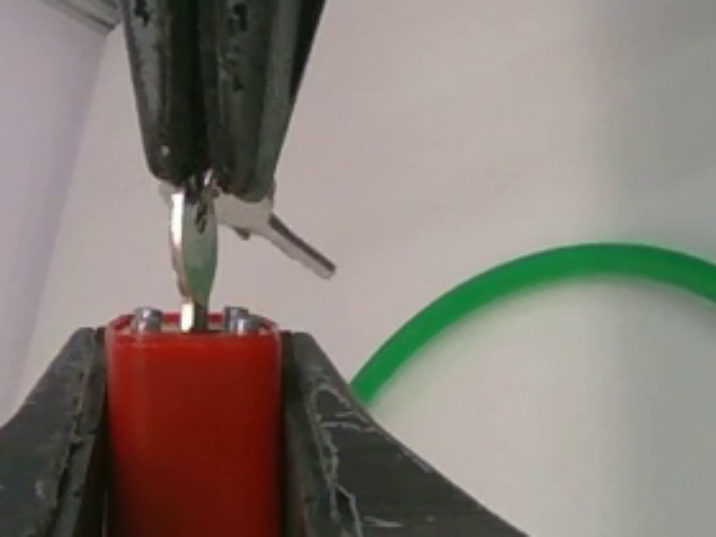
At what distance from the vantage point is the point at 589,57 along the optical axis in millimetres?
504

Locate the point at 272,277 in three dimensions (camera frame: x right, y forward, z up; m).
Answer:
(-0.051, 0.632, -0.005)

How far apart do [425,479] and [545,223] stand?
39.8cm

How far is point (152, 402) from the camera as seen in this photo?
107 mm

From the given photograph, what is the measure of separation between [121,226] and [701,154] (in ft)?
1.623

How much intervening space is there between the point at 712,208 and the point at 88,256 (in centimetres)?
54.5

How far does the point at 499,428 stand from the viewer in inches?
18.04

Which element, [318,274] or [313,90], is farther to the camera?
[313,90]

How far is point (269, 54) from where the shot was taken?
113mm

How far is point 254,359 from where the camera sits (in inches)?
4.29

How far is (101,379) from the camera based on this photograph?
11.8cm

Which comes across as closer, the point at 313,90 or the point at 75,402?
the point at 75,402

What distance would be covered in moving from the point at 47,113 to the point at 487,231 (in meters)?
0.576

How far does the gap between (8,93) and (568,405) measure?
66.7cm

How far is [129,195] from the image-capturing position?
0.834 m

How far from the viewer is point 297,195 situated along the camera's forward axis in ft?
2.108

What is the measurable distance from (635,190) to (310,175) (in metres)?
0.233

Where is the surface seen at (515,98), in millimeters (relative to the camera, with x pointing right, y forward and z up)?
(72, 531, 81)

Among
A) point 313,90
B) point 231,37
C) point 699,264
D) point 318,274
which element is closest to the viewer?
point 231,37

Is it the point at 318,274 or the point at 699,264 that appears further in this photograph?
the point at 318,274

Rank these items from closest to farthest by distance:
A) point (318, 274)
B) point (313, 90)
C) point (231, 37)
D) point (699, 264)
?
point (231, 37)
point (699, 264)
point (318, 274)
point (313, 90)

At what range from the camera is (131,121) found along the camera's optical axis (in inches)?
34.92

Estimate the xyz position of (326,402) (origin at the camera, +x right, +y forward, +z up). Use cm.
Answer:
(-0.4, 11.4, -1.4)
